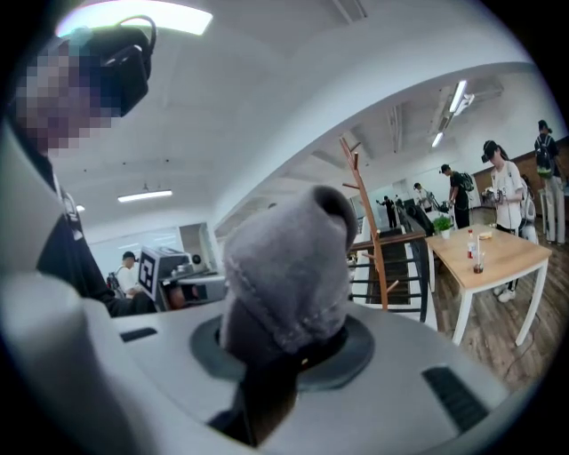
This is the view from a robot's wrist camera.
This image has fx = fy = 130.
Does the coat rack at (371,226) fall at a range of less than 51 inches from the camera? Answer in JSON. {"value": true}
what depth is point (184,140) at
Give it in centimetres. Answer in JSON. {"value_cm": 220.0}
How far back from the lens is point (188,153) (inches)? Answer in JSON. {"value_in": 101.4}
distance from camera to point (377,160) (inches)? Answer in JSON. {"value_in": 207.1}
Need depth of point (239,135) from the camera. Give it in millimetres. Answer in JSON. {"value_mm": 2387}
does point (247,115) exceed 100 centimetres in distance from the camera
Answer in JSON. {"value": true}
